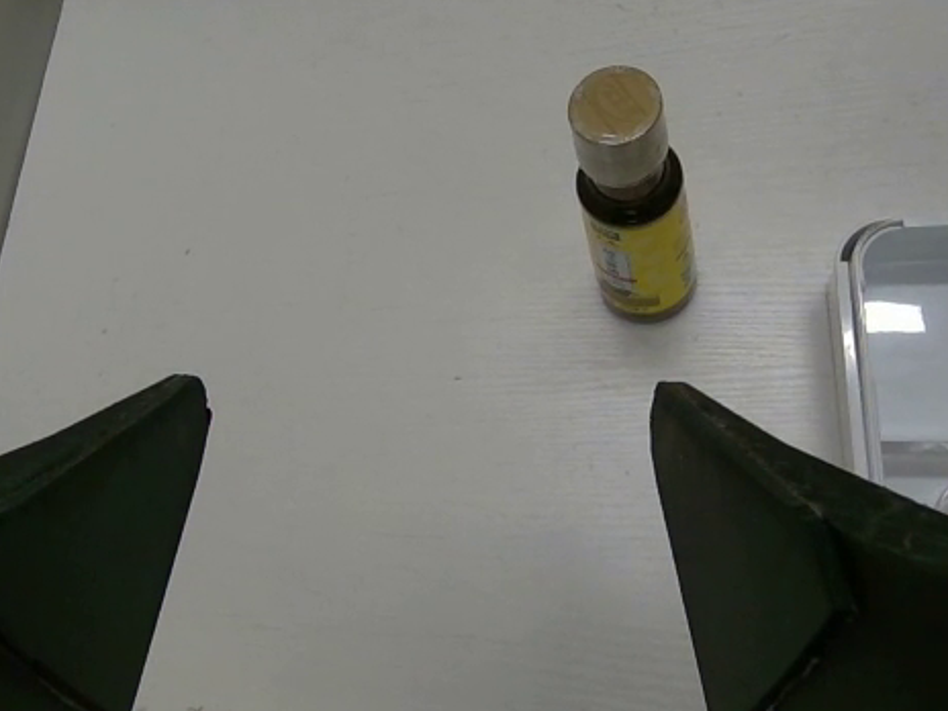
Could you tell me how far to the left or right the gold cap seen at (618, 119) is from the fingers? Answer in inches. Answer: Right 2.1 in.
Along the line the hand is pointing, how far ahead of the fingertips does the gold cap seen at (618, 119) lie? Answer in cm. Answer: 11.1 cm.
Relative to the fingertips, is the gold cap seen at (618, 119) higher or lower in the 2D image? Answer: Higher.
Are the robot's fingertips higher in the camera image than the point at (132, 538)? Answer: Yes.
